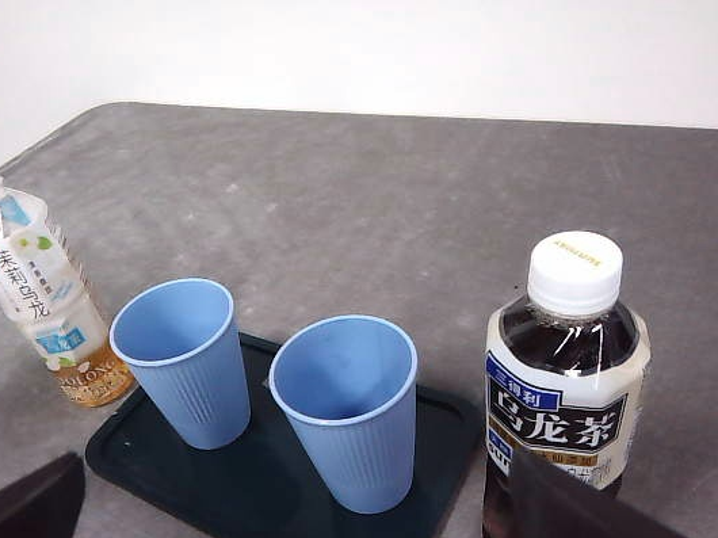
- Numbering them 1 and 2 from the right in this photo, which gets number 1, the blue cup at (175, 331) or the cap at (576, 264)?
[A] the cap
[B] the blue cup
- [A] the cap
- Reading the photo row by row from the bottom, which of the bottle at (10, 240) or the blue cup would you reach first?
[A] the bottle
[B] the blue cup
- [B] the blue cup
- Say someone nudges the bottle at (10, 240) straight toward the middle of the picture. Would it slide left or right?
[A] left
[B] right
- [B] right
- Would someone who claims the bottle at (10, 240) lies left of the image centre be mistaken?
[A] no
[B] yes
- [A] no
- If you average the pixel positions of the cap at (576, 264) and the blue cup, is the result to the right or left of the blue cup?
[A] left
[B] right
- [B] right
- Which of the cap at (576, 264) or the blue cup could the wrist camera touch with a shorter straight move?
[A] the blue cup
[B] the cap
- [B] the cap
